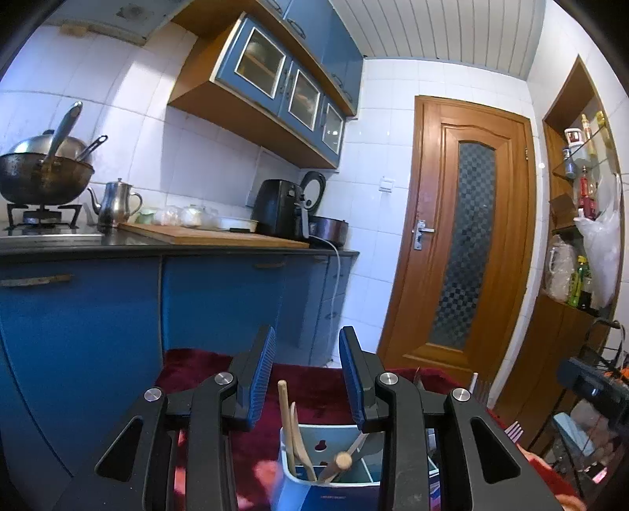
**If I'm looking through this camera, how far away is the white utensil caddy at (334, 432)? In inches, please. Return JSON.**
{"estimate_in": 6.5}

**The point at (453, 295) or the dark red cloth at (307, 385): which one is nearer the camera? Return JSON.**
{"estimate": "dark red cloth at (307, 385)"}

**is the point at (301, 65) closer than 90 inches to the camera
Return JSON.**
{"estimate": true}

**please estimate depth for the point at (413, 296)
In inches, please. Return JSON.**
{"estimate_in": 53.5}

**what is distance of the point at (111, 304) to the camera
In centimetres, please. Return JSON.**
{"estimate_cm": 34.0}

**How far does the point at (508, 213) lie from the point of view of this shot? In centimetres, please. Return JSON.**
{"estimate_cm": 106.3}

